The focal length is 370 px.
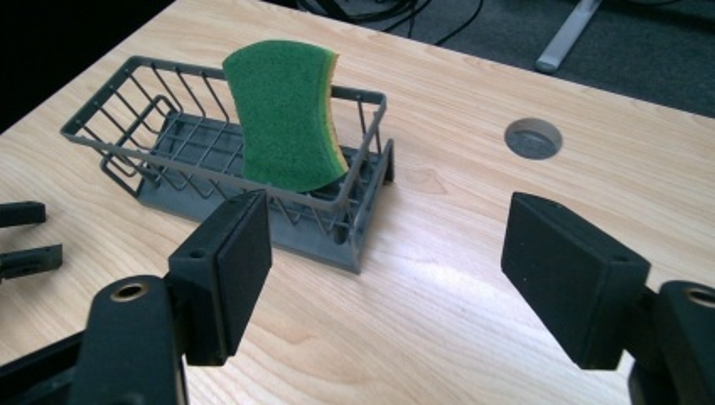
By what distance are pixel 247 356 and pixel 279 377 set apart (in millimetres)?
29

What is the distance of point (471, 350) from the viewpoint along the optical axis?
0.825 ft

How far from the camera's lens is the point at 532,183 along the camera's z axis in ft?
1.025

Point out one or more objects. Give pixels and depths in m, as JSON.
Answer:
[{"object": "sponge", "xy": [282, 118], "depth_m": 0.245}]

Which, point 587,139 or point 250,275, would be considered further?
point 587,139

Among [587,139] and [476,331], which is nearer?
[476,331]

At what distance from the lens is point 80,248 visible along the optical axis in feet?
1.112

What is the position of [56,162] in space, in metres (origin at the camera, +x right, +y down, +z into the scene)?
(-0.332, -0.043, 0.402)

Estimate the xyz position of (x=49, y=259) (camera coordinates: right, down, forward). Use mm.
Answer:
(-266, 49, 314)

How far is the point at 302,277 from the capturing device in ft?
0.967

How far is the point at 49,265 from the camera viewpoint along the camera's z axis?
317mm

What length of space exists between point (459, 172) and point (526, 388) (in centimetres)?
17.4

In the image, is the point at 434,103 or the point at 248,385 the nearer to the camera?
the point at 248,385

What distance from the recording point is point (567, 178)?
12.24 inches

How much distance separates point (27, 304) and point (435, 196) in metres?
0.366

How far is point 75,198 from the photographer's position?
0.372 m

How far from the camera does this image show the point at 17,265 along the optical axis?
0.299 metres

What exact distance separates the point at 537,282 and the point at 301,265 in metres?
0.233
